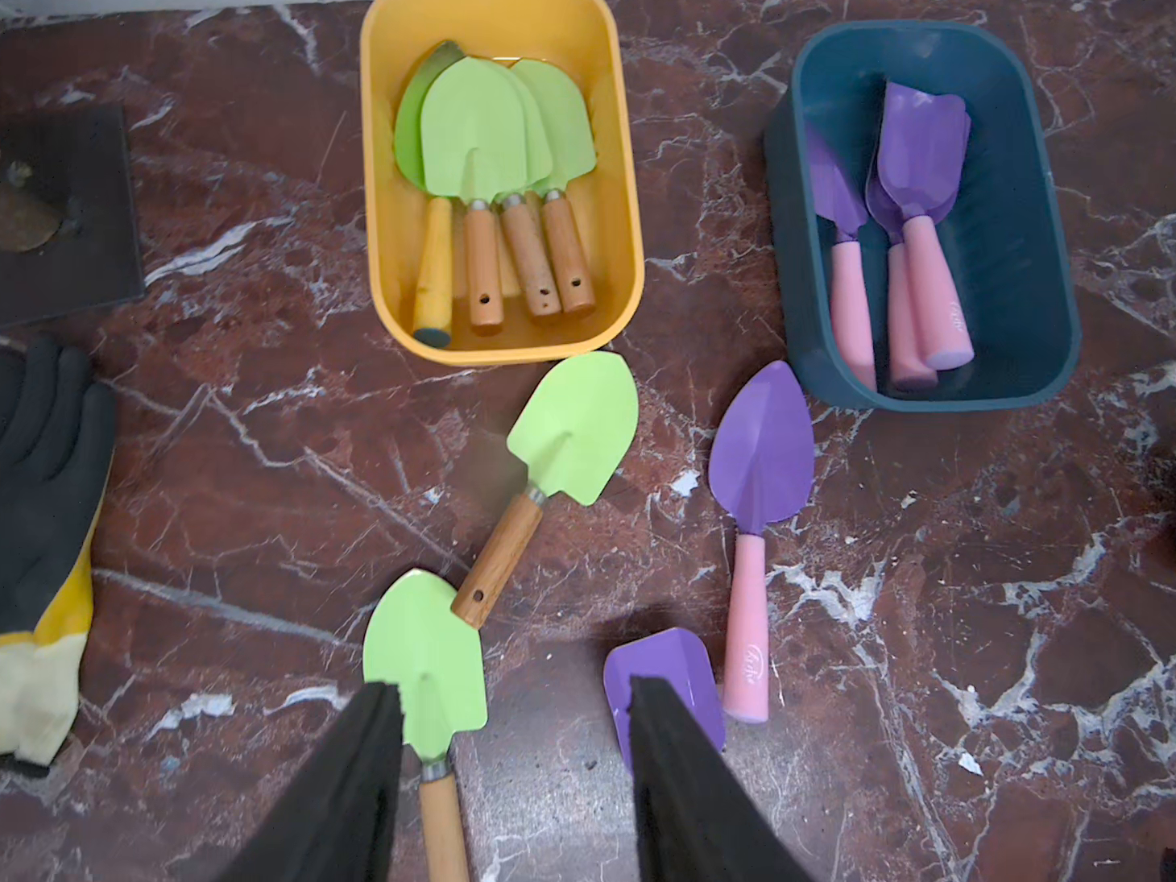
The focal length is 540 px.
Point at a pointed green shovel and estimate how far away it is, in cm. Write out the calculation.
Position in the image: (573, 435)
Edges: (462, 618), (619, 356)
Apparent span = √((619 − 462)² + (618 − 356)²) = 305 px
Real span ≈ 19.2 cm
Depth = focal length × real span / apparent span = 540 × 19.2 / 305 = 34.0 cm
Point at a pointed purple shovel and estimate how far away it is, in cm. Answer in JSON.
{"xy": [766, 445], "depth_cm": 37.5}
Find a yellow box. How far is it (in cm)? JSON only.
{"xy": [513, 12], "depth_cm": 38.0}
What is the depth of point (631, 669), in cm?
33.6
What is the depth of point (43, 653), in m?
0.333
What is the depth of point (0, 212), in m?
0.338
